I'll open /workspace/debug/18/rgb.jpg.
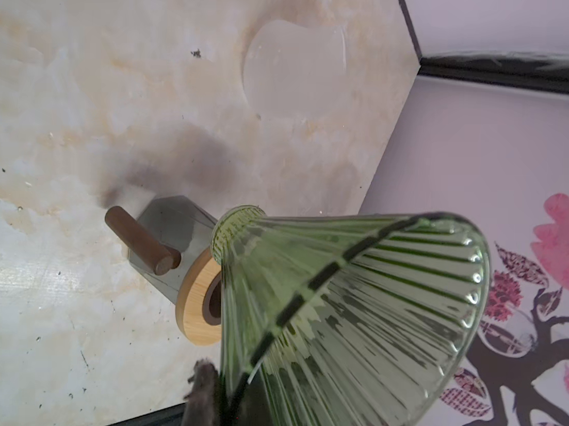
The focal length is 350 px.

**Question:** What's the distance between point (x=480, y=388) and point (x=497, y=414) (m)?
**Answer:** 0.042 meters

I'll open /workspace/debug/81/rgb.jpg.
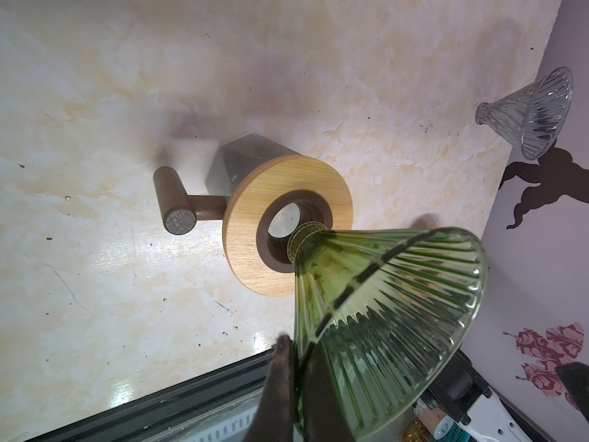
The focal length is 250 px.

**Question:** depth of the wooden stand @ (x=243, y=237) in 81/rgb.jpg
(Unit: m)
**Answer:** 0.157 meters

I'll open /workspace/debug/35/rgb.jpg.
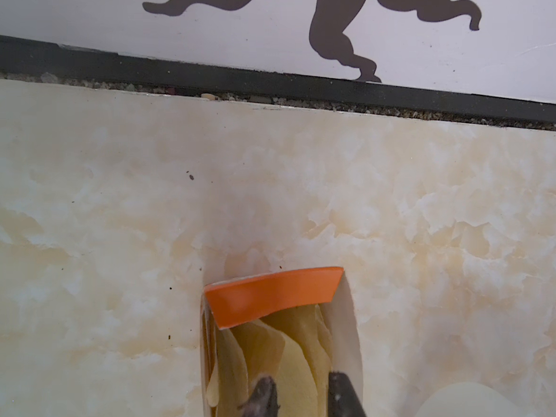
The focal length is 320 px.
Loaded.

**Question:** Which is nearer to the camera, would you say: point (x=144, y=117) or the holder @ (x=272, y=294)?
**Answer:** The holder @ (x=272, y=294)

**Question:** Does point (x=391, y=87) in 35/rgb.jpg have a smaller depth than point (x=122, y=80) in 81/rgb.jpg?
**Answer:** No

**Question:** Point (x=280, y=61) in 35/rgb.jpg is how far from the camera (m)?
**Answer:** 0.273 meters

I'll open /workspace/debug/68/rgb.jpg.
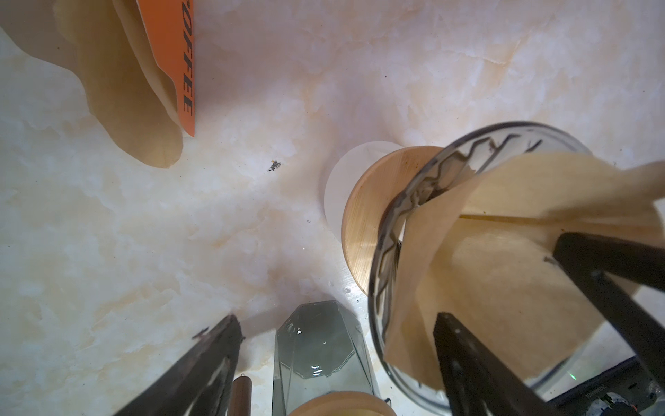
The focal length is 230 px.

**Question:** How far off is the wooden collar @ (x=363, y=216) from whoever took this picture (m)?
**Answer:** 0.136 meters

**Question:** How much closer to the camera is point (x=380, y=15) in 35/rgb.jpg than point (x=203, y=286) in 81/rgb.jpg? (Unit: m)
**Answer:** 0.039 meters

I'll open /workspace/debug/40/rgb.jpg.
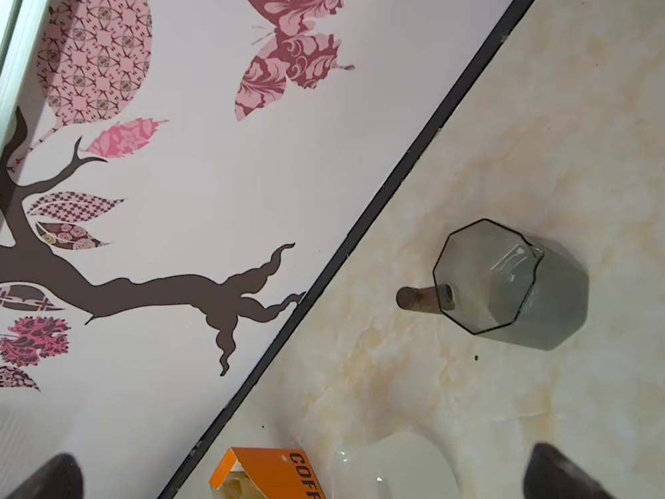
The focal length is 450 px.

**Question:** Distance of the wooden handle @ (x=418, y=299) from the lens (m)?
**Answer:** 0.410 meters

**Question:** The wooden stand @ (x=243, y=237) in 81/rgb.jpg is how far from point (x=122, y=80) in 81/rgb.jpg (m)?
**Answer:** 0.151 meters

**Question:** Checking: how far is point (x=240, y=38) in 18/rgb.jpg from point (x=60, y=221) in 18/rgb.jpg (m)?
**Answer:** 0.254 meters

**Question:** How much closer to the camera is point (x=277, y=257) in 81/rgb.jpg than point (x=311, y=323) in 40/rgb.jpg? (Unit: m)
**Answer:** 0.455 meters

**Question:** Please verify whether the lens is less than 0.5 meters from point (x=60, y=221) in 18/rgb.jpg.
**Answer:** Yes

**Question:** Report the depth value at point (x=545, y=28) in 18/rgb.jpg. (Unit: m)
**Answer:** 0.683 meters

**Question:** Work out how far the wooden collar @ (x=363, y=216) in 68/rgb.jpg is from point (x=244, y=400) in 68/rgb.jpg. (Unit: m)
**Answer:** 0.201 meters

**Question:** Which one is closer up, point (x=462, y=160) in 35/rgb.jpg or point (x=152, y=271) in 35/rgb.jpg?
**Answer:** Point (x=152, y=271) in 35/rgb.jpg

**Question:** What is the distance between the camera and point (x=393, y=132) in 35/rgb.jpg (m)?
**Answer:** 0.269 meters

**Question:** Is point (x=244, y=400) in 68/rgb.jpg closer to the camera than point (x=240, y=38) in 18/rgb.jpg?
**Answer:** Yes

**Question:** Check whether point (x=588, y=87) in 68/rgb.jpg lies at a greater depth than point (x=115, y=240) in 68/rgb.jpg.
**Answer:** Yes

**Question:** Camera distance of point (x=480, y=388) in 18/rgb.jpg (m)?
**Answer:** 0.738 meters

